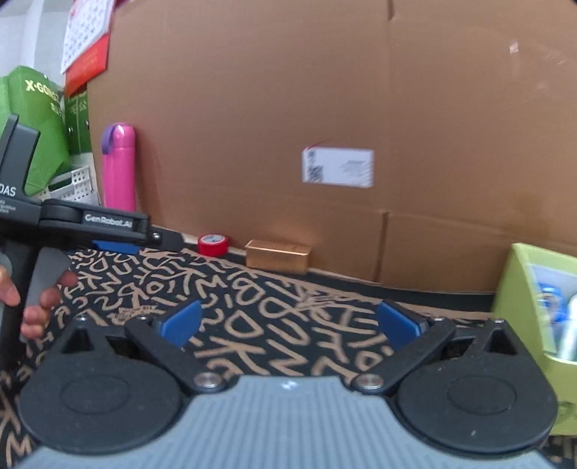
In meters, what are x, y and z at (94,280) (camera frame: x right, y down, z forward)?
(-0.262, 0.063, 0.304)

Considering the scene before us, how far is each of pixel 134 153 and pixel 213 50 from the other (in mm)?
243

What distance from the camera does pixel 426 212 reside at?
0.278 meters

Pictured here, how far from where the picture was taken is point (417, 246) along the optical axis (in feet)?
0.973

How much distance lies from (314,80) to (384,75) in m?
0.079

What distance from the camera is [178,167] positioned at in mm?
411

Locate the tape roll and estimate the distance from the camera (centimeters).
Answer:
(212, 244), 38.7 centimeters

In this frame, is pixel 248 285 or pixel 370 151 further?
pixel 248 285

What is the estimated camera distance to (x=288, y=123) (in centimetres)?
30.8

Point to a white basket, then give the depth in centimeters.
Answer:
(74, 184), 57.6 centimeters

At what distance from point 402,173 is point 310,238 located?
5.58 inches

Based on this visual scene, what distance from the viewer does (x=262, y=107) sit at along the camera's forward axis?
31.3cm

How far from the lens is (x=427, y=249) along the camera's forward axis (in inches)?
11.52

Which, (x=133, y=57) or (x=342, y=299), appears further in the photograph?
(x=133, y=57)

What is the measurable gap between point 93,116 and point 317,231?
0.577 m

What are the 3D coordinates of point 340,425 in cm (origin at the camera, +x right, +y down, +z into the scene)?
(1.0, 3.6, 4.3)

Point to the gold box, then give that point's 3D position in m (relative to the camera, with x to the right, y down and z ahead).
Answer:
[277,256], at (-0.014, 0.027, 0.350)

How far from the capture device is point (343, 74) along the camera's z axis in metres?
0.258

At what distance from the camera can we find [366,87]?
25.4 cm

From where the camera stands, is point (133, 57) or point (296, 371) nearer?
point (296, 371)
